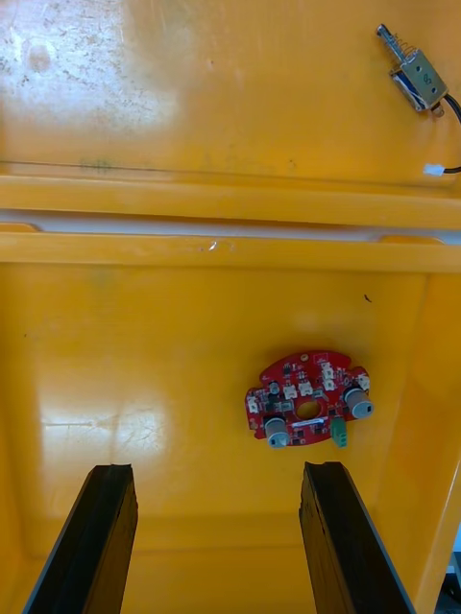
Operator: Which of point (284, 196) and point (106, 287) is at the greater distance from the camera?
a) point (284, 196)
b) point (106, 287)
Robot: b) point (106, 287)
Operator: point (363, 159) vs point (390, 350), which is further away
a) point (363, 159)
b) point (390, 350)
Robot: b) point (390, 350)
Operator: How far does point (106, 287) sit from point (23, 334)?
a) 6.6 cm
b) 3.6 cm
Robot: a) 6.6 cm
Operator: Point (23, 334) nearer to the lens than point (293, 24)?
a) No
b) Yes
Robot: a) No
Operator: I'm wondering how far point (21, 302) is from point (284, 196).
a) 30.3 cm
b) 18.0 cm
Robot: b) 18.0 cm
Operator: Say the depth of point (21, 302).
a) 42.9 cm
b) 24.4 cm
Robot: b) 24.4 cm
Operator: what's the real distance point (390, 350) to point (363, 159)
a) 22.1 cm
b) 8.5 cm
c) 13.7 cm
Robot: c) 13.7 cm
